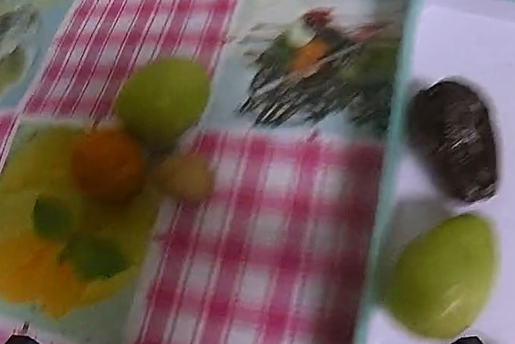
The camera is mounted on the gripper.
- If this photo were cropped to just its right half, would most of the green fruit near (163,100) survive the crop?
A. yes B. no
- B
- If one arm comes in from the left edge of the photo and another from the right, which arm is nearer to the green fruit near (163,100), right or left?
A. right B. left
- B
